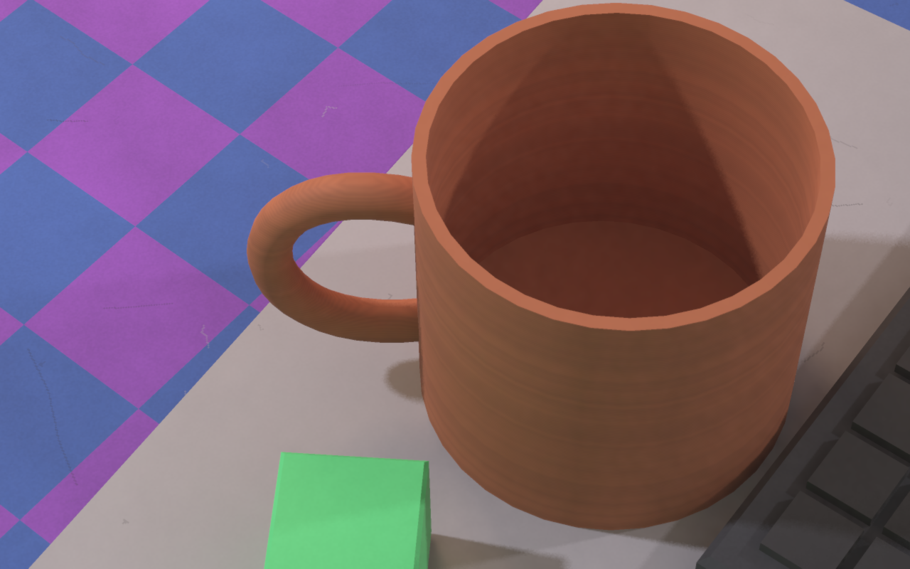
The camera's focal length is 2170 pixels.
Depth of the mug @ (594,220) from the viewer? Answer in a sentence.
=> Its depth is about 52.8 cm.
Depth of point (445,127) from the viewer? Answer in a sentence.
=> Its depth is about 46.4 cm.
Depth of point (277,343) from the viewer? Answer in a sentence.
=> Its depth is about 51.3 cm.
Depth of point (453,59) from the viewer? Answer in a sentence.
=> Its depth is about 56.6 cm.
Depth of point (835,484) from the viewer? Answer in a sentence.
=> Its depth is about 46.9 cm.
Depth of point (581,136) from the viewer? Answer in a sentence.
=> Its depth is about 50.2 cm.
What's the camera depth reading for point (628,536)? Answer in a sentence.
=> It's roughly 48.1 cm from the lens.
